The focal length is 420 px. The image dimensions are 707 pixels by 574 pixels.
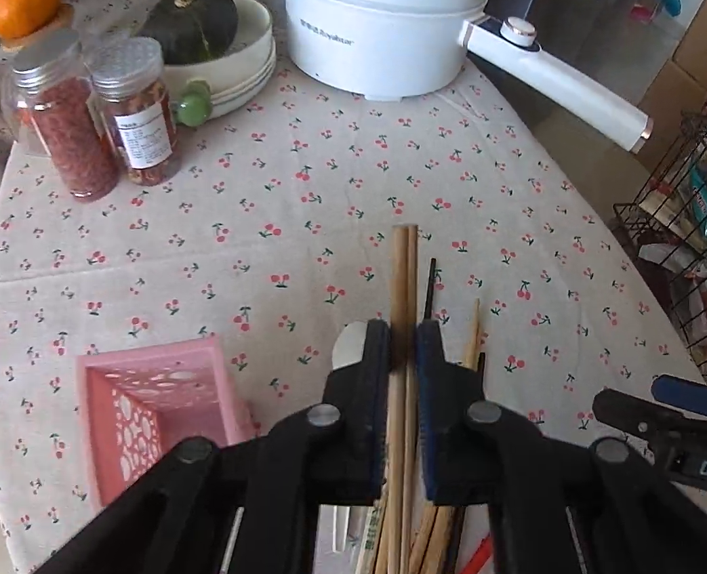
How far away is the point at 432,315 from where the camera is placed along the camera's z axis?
0.31m

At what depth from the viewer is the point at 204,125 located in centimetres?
36.9

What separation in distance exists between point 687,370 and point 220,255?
41.7 centimetres

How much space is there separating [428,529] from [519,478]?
200 mm

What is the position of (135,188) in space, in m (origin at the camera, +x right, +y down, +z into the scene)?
(-0.196, -0.080, 0.328)

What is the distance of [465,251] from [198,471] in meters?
0.30

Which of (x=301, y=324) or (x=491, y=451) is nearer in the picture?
(x=491, y=451)

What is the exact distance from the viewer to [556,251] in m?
0.34

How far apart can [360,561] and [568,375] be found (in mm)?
202

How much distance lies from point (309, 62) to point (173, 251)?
0.24 m

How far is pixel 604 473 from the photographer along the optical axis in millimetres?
63

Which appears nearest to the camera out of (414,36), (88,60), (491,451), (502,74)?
(491,451)

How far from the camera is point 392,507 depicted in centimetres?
14.1

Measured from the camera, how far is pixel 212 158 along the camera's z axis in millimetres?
352

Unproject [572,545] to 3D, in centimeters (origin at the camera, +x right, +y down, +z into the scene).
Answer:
(3.2, 4.2, 4.9)

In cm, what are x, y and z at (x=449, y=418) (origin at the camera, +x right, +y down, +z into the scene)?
(2.0, 2.9, 8.5)

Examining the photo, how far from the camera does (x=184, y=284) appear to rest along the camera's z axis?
29.5 centimetres

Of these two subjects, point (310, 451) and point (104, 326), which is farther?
point (104, 326)

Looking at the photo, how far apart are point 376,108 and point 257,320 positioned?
0.26m

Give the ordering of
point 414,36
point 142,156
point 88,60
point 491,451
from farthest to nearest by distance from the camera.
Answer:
point 414,36, point 142,156, point 88,60, point 491,451

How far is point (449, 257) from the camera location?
33.1cm

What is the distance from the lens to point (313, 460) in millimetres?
78

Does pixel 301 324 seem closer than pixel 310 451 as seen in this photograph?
No
